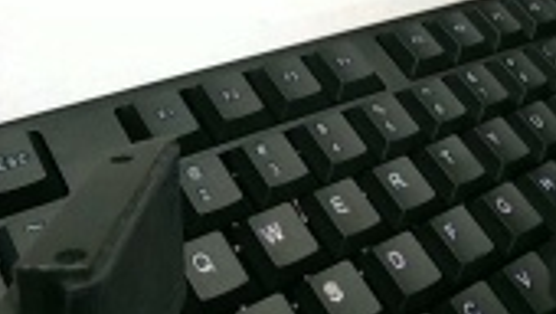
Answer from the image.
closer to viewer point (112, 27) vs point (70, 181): point (70, 181)
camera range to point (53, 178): 16 cm
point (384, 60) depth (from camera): 21 cm
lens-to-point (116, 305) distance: 7 cm
